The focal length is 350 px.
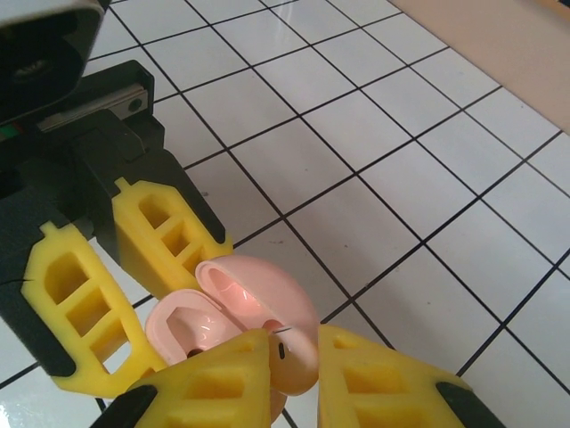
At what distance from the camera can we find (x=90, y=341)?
3.71 inches

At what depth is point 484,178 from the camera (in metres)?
0.404

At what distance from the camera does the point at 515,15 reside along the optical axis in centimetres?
45.2

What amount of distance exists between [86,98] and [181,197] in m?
0.046

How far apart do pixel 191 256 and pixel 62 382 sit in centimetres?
4.8

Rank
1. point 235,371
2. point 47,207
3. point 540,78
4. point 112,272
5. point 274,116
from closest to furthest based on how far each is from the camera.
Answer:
1. point 235,371
2. point 47,207
3. point 112,272
4. point 274,116
5. point 540,78

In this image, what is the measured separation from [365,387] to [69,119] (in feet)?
0.377

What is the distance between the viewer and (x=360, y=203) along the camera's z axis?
0.362 m

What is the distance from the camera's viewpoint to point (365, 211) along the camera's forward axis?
14.07 inches

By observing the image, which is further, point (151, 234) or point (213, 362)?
point (151, 234)

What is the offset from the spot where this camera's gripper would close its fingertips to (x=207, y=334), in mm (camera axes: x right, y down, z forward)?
(-25, 1, 13)

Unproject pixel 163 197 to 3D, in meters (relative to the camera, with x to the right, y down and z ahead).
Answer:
(-0.040, -0.007, 0.115)

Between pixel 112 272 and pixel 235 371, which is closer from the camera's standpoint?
pixel 235 371

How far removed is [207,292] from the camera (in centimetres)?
10.9

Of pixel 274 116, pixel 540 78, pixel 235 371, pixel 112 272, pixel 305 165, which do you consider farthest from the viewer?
pixel 540 78

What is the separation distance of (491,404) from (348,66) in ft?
1.354

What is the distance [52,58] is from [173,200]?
0.179 ft

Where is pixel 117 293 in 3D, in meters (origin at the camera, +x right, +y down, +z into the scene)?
(-0.049, 0.022, 0.101)

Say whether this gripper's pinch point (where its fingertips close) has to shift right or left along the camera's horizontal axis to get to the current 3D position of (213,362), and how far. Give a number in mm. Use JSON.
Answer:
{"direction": "left", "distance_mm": 17}

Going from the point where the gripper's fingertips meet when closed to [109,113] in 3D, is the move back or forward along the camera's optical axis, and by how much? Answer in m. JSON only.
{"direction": "forward", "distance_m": 0.023}

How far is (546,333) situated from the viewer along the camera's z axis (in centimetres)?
31.6

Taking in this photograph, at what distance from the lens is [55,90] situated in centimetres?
8.3

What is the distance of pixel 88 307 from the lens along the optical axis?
0.099 m

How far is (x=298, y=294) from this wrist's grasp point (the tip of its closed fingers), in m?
0.015

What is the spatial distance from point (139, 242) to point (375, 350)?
3.11 inches

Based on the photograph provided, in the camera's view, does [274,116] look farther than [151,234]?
Yes

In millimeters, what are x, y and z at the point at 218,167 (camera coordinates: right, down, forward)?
(-68, -52, 361)
